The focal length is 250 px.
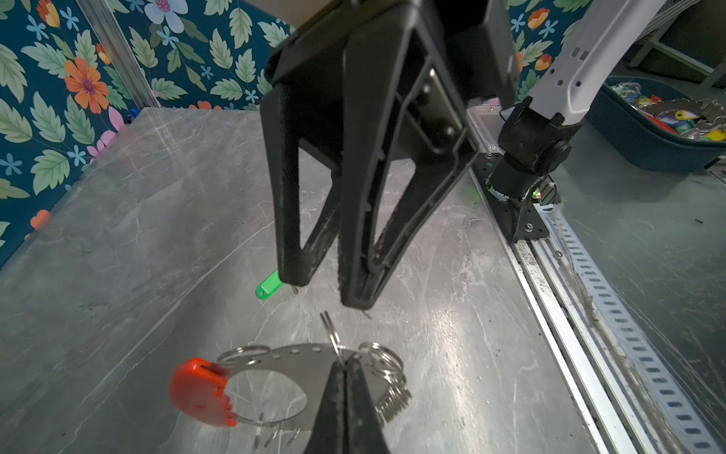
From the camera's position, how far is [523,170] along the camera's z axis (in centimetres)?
39.3

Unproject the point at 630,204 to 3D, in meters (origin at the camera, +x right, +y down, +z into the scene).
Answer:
(0.524, -0.044, 0.471)

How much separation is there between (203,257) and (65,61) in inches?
17.23

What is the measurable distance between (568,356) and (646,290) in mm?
185

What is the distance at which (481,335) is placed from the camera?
0.320 metres

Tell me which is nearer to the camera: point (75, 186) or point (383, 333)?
point (383, 333)

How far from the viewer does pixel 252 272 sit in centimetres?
35.4

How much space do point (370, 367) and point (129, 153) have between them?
601 mm

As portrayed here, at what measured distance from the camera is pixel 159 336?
301mm

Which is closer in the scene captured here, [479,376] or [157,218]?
[479,376]

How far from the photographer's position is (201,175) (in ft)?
1.514

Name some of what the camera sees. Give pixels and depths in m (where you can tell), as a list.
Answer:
- green key (269, 285): 0.343 m
- keyring (283, 356)

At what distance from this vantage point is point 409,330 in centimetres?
31.8

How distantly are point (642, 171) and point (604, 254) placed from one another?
11.07 inches

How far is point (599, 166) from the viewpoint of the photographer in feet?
1.748

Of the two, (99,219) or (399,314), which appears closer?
(399,314)

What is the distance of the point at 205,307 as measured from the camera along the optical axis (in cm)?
32.4

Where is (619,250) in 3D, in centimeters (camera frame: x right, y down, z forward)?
(43.9, 3.0, 40.9)
